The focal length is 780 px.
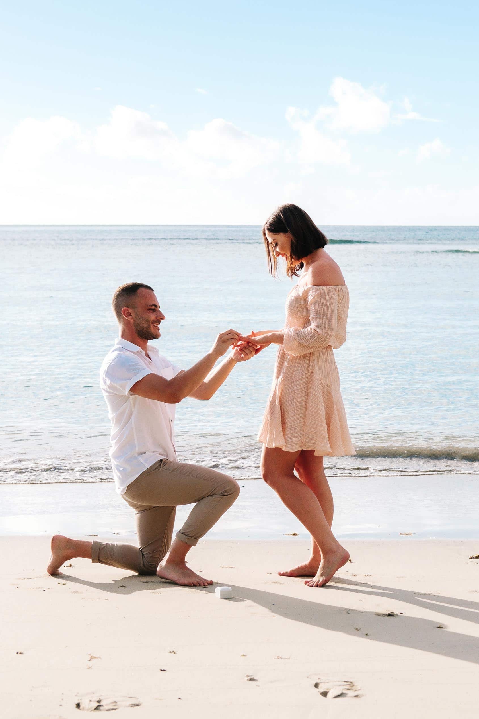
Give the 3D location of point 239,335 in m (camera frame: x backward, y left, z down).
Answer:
(-4.21, 0.00, -0.13)

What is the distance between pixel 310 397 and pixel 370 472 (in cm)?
316

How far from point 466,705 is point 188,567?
1792 mm

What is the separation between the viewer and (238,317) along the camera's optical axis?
19892 millimetres

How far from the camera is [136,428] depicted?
160 inches

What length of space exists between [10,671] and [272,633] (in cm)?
109

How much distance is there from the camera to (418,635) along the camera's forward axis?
3.36m

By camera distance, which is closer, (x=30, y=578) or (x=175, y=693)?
(x=175, y=693)

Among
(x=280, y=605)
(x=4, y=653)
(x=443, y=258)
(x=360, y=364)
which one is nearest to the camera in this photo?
(x=4, y=653)

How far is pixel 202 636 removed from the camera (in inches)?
131

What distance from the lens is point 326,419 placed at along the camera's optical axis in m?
4.14

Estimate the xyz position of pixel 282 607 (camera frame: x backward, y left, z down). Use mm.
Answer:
(-3717, -205, 1186)

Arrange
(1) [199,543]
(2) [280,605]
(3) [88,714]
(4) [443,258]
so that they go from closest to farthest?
1. (3) [88,714]
2. (2) [280,605]
3. (1) [199,543]
4. (4) [443,258]

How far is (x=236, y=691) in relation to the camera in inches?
111

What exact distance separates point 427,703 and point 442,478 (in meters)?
4.10

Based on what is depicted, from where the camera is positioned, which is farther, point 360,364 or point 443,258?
point 443,258

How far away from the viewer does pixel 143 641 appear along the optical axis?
3.27 metres

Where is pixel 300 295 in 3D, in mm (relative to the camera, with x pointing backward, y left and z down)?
(-4075, -319, -335)

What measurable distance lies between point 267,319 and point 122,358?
15.3 meters

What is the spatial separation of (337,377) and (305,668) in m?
1.65

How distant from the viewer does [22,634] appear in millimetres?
3346

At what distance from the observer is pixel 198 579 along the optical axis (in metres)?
4.02

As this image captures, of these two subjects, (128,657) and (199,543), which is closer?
(128,657)
